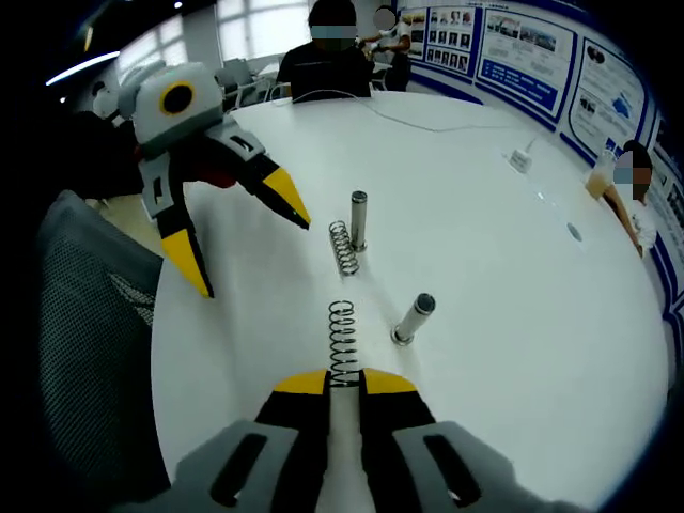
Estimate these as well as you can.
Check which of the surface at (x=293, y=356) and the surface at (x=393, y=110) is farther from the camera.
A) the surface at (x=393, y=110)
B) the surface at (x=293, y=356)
A
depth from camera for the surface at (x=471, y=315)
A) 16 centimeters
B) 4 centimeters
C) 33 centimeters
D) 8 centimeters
A
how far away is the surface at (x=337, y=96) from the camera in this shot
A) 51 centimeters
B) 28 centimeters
A
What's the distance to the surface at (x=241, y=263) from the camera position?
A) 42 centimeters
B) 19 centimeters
B
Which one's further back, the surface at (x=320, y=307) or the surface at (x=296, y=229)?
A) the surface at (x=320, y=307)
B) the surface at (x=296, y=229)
B
